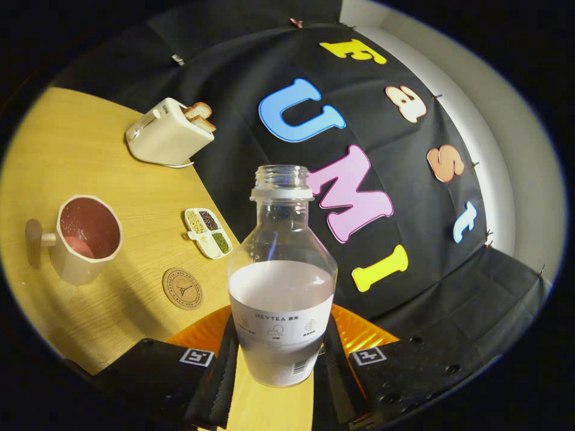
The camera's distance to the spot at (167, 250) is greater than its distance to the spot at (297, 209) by 21.0 centimetres.
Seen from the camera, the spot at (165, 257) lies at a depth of 29.3 centimetres.
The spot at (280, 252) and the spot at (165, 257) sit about 29.8 centimetres from each other.
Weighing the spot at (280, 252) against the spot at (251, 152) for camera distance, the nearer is the spot at (280, 252).
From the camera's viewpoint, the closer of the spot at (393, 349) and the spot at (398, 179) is the spot at (393, 349).
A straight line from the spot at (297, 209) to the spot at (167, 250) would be 31.8 centimetres long.
